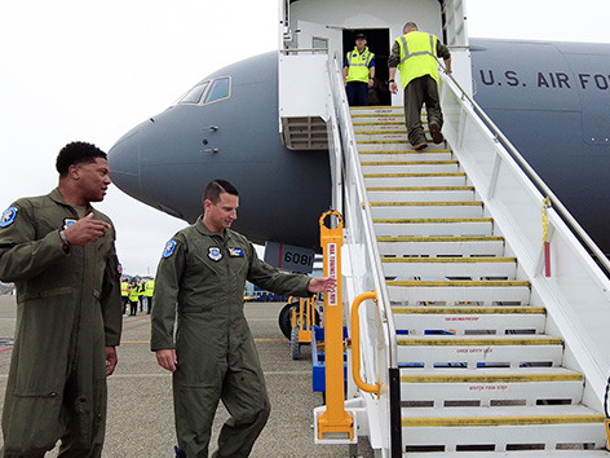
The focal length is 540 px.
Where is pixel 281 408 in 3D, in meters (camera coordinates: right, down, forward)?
(-0.22, 1.64, 4.89)

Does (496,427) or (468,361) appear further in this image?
(468,361)

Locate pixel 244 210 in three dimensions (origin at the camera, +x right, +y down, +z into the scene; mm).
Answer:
(-879, -274, 7806)

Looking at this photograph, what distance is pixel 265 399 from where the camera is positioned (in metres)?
2.89

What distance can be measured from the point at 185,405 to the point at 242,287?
0.69m

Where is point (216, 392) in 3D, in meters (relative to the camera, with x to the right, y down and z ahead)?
(-0.46, 0.84, 2.75)

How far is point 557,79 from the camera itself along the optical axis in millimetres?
8121

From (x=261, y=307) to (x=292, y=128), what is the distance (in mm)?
21886

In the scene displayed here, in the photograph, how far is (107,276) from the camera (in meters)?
2.58

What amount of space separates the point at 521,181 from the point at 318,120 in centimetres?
313

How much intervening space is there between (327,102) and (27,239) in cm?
483

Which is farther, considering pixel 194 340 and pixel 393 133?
pixel 393 133

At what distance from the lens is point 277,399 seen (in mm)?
5211

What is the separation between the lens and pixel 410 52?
6.07 meters

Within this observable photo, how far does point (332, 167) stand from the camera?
6.16 m

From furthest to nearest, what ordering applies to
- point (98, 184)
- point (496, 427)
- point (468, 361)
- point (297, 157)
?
1. point (297, 157)
2. point (468, 361)
3. point (496, 427)
4. point (98, 184)

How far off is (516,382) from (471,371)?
271mm

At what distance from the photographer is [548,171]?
7.74 meters

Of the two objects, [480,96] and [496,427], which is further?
[480,96]

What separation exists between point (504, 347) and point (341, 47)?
582 centimetres

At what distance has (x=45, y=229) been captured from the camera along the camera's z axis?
7.57ft

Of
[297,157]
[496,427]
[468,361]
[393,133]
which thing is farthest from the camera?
[297,157]

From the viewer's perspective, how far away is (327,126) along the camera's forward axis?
21.7 ft
